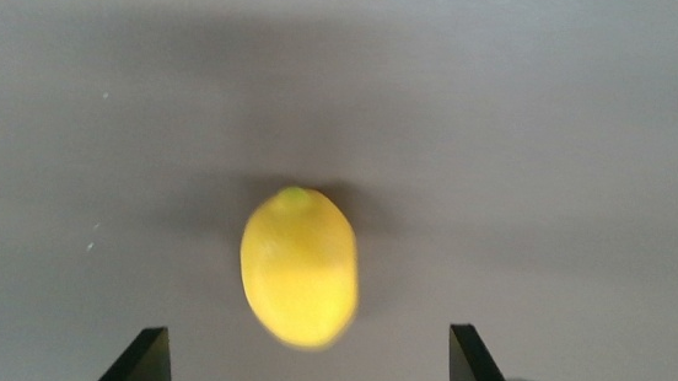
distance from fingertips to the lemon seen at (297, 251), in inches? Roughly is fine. The Euclidean distance from the gripper fingertips to the lemon seen at (297, 251) is 3 inches.
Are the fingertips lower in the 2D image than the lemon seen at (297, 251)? Yes.
